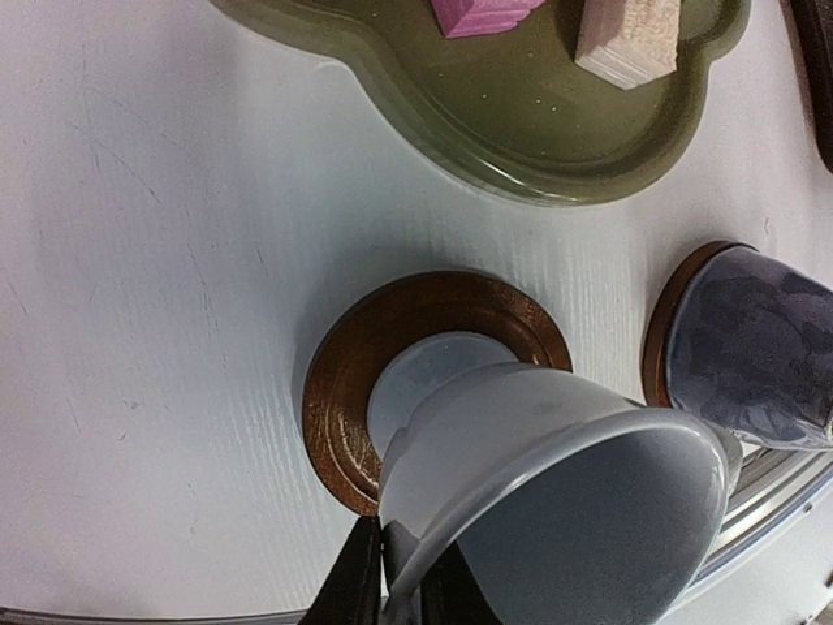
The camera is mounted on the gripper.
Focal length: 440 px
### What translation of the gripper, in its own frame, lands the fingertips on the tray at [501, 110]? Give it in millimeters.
35 millimeters to the right; 88 millimeters up; 102 millimeters forward

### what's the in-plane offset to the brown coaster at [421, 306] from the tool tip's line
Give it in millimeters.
6 millimeters to the right; 22 millimeters up

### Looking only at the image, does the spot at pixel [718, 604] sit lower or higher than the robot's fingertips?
lower

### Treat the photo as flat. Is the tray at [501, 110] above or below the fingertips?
above

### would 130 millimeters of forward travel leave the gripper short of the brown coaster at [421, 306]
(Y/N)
N

